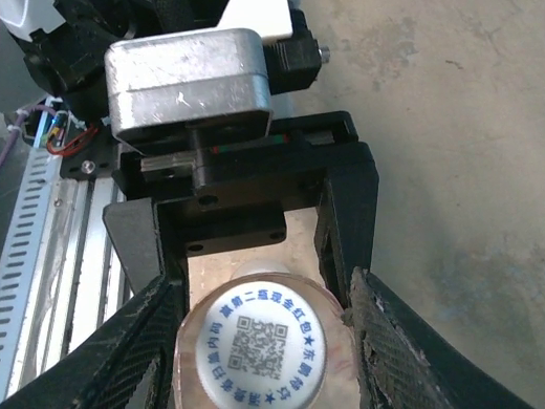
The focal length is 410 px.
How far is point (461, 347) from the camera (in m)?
0.323
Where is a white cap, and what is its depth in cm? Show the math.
Location: (260, 343)
Opposite edges: (196, 345), (325, 345)
Size in pixels = 325 - 196 = 129 px
True size: about 2.9 cm
Depth = focal length * true size / size in pixels = 410 * 2.9 / 129 = 9.2 cm
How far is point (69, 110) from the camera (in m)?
0.512
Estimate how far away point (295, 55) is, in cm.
11.4
